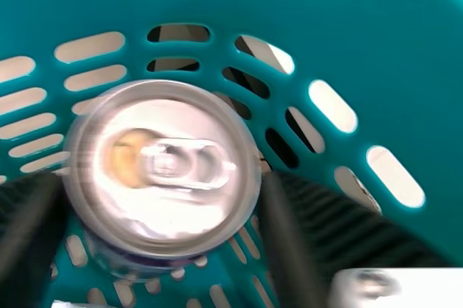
- Does the can at (161, 217) measure wider than 0.037 m across? Answer yes or no.
- yes
- What is the depth value of the can at (161, 217)? Round it.
- 0.10 m
